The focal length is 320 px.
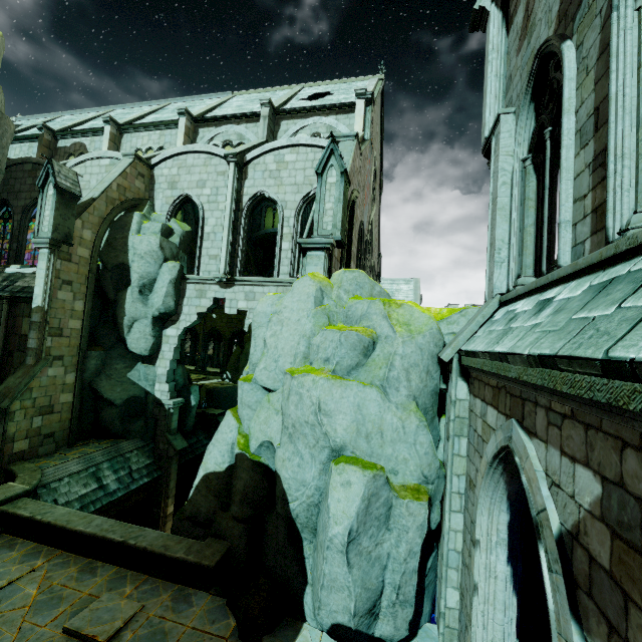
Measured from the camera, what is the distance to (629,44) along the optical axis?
3469 mm

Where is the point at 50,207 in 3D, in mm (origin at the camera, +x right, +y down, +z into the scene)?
(-11323, -4769, 13445)

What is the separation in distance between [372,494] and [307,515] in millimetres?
2082

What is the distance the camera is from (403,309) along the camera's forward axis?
316 inches

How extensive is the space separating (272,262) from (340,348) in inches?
1068

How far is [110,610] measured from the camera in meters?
7.07

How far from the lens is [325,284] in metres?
9.62

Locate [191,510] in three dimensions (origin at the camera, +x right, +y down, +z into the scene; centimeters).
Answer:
(-389, 566, 960)

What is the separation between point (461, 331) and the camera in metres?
7.27

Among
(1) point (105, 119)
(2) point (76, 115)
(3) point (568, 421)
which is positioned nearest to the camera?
(3) point (568, 421)

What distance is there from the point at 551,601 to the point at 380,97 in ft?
97.0

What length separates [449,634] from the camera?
6703 millimetres

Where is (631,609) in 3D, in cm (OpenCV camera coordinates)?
(201, 187, 208)

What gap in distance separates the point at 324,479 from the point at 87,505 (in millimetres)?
11405

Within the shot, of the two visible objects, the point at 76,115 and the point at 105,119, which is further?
the point at 76,115

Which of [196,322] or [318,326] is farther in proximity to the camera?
[196,322]

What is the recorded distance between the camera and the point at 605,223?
3557mm

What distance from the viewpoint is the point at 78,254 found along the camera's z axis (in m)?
14.5

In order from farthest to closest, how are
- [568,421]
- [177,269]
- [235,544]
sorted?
[177,269] → [235,544] → [568,421]

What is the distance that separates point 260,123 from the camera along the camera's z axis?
19.6 m

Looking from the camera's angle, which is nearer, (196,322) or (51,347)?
(51,347)

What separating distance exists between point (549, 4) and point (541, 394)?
23.6 feet

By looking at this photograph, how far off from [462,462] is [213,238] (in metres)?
15.3
